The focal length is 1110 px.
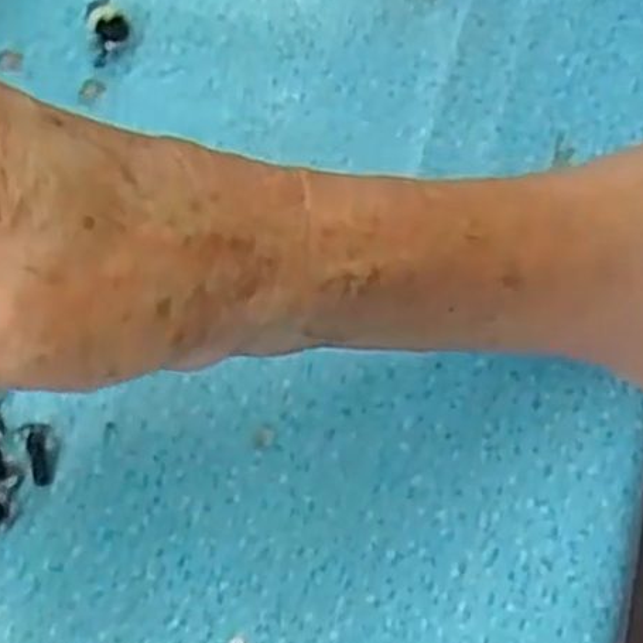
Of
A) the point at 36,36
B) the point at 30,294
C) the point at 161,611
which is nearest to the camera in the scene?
the point at 30,294

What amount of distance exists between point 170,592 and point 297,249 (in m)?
0.112

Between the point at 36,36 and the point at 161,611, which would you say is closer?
the point at 161,611

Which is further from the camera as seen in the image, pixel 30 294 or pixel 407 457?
pixel 407 457

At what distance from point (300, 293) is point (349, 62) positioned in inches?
6.77

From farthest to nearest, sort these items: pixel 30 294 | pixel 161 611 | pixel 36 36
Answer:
1. pixel 36 36
2. pixel 161 611
3. pixel 30 294

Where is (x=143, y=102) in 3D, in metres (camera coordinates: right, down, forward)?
(-0.061, -0.074, 0.381)

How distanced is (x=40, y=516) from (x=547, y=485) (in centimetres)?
14.0

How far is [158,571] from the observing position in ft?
0.978

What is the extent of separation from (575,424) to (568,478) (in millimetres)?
17

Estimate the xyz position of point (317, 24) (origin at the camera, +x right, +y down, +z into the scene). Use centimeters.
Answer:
(-0.2, -10.4, 39.5)

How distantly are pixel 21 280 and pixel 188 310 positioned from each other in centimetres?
3.3

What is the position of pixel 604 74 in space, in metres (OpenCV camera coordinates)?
(0.096, -0.084, 0.383)

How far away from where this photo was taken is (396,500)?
12.05 inches

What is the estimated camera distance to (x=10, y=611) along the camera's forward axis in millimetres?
291

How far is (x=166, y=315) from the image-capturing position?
221 mm

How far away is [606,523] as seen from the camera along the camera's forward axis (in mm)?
302

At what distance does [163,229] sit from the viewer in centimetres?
21.8

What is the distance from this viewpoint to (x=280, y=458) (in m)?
0.313

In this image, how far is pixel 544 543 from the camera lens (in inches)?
11.71

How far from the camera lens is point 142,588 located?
0.296 m

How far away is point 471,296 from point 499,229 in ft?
0.056
